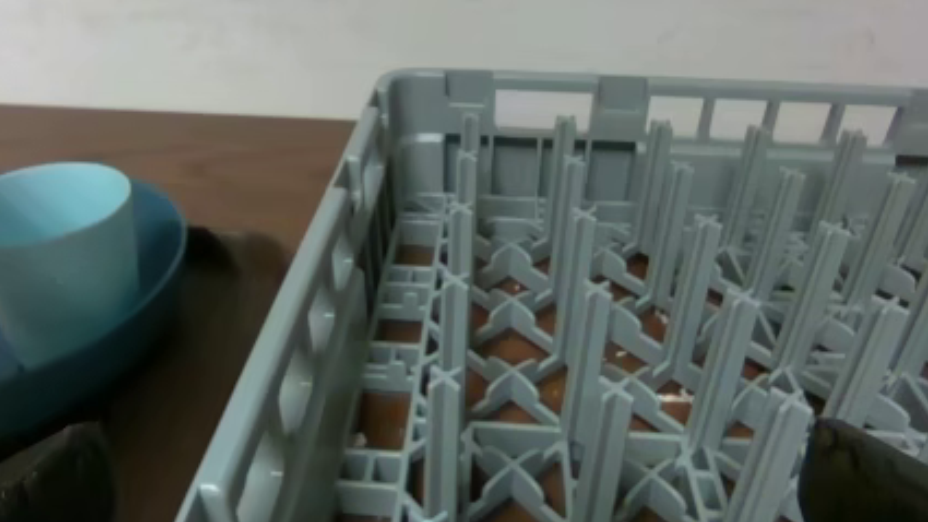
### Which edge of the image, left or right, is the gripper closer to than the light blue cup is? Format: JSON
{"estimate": "right"}

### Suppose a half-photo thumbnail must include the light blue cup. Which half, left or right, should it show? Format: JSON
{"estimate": "left"}

